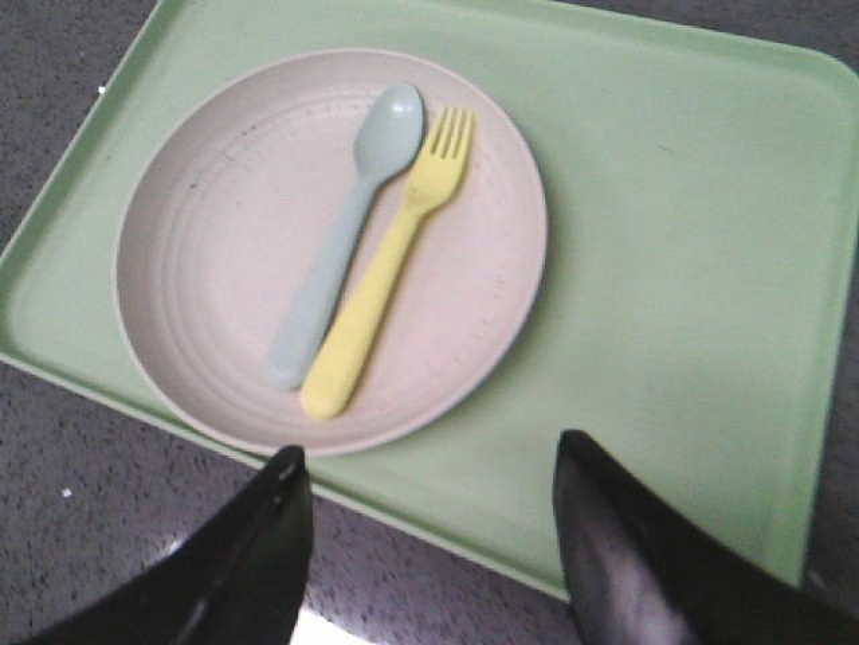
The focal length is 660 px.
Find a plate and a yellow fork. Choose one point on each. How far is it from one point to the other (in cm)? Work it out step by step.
Plate: pixel (234, 204), depth ≈ 34.3 cm
Yellow fork: pixel (436, 171), depth ≈ 32.8 cm
Difference across the image ≈ 10.6 cm
Depth difference = 34.3 - 32.8 = 1.5 cm
Total distance = √(difference across the image² + depth difference²) = √(10.6² + 1.5²) = 10.7 cm
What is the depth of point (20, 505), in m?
0.301
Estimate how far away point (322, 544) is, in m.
0.276
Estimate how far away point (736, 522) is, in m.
0.255
